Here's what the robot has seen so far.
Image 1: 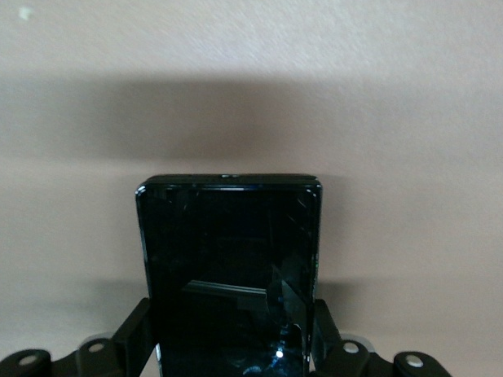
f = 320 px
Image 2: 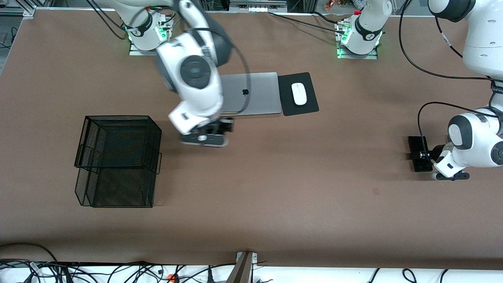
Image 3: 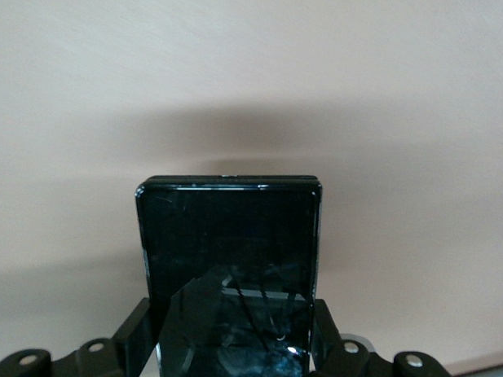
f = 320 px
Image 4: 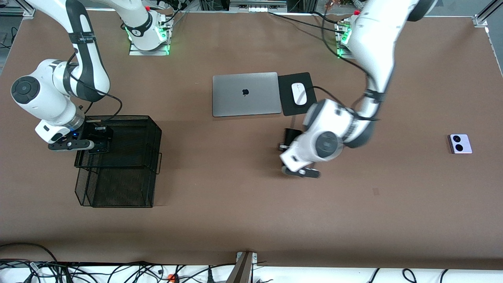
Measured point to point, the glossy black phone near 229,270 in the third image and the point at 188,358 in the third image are two inches apart.
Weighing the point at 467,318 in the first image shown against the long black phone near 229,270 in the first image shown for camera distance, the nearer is the long black phone near 229,270 in the first image shown.
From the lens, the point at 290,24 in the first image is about four inches away.
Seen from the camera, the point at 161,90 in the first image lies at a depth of five inches.
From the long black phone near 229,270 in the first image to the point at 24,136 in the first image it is four inches.
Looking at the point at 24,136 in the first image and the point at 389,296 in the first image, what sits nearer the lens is the point at 24,136 in the first image.
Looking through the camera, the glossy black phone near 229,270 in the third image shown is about five inches away.
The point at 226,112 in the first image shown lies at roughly five inches from the camera.
